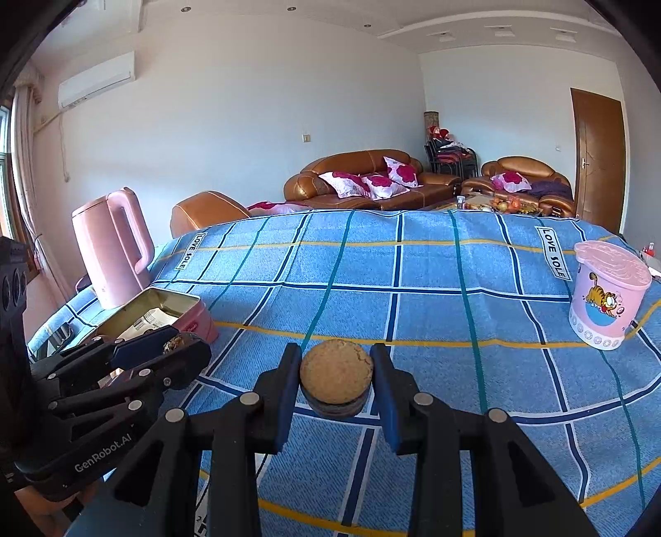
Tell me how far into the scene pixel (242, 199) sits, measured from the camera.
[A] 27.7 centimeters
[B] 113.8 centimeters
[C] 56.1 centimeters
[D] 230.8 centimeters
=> [D] 230.8 centimeters
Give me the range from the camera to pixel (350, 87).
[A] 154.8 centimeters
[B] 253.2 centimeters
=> [B] 253.2 centimeters
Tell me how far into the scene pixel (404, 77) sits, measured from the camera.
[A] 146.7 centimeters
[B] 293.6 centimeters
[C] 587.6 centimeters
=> [B] 293.6 centimeters
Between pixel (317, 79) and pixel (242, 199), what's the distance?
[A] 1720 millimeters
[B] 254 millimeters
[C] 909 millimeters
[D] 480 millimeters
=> [A] 1720 millimeters
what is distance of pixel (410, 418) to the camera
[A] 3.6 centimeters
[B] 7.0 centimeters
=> [B] 7.0 centimeters
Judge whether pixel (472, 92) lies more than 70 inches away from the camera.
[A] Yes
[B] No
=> [A] Yes
